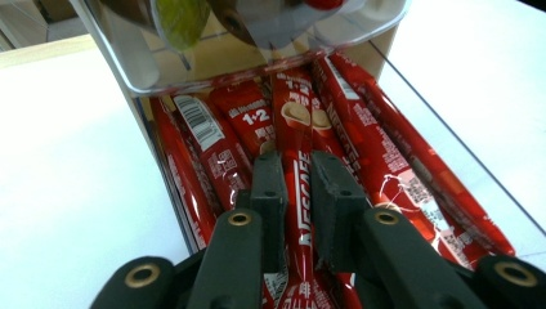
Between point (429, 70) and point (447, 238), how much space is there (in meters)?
0.23

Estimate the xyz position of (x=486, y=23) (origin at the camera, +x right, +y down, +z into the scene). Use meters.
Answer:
(0.253, -0.156, 0.329)

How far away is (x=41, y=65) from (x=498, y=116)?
0.44m

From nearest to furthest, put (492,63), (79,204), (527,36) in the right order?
(79,204)
(492,63)
(527,36)

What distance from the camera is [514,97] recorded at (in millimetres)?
249

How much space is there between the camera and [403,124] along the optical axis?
5.13 inches

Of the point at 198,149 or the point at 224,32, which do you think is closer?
the point at 224,32

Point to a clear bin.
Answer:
(135,58)

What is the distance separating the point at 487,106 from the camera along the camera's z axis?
0.795 feet

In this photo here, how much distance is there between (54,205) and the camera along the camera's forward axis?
185mm

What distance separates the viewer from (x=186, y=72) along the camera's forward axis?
3.83 inches

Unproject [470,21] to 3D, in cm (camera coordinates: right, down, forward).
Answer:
(23.8, -16.1, 33.4)

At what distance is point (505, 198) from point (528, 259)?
0.04 meters

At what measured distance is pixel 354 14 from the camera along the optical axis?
0.12 m

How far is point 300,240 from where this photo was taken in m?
0.08

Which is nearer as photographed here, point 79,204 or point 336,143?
point 336,143

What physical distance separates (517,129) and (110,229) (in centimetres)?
31.2

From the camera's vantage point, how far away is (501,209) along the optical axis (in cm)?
18.1
